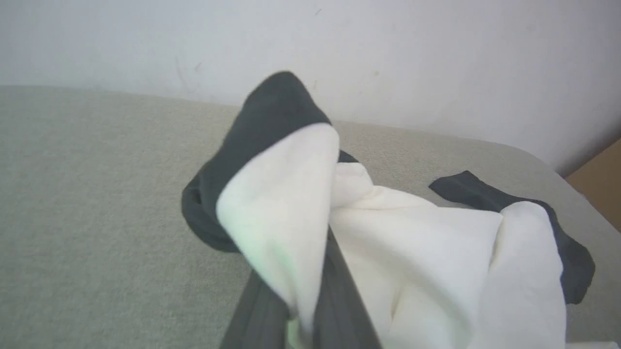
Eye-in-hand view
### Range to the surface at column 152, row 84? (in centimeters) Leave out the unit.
47.5

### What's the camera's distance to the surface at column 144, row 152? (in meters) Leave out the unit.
0.246

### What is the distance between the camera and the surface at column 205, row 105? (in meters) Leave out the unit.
0.341

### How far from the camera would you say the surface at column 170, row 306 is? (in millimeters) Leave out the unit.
156

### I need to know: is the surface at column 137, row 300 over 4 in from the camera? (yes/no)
Yes

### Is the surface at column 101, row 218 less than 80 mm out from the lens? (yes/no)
No

